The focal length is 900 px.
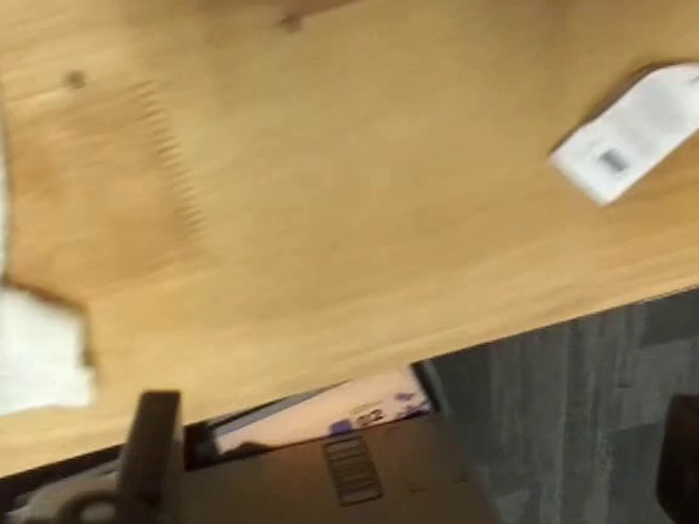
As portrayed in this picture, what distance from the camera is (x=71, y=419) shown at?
0.343 m

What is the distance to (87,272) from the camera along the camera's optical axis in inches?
12.00

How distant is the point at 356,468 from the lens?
0.861m

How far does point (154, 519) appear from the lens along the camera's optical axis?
0.366 feet

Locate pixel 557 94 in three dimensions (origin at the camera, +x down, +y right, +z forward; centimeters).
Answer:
(-5.5, 6.8, 30.9)

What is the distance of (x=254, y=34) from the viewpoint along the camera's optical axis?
0.885 ft

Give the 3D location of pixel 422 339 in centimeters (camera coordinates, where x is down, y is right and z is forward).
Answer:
(3.1, 2.9, 36.2)

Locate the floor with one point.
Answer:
[572, 393]

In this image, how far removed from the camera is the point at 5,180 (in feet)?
0.903

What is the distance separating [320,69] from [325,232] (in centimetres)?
6.2

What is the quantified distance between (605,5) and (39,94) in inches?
6.94

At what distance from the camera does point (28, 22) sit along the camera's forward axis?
251 mm

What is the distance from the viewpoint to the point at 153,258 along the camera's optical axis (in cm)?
30.8

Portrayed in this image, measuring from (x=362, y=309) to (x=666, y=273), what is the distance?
124 mm

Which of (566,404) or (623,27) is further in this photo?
(566,404)

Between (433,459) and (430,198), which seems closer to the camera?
(430,198)

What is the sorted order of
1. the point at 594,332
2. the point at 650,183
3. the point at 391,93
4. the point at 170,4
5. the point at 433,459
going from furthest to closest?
1. the point at 594,332
2. the point at 433,459
3. the point at 650,183
4. the point at 391,93
5. the point at 170,4

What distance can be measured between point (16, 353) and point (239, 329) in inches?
3.24
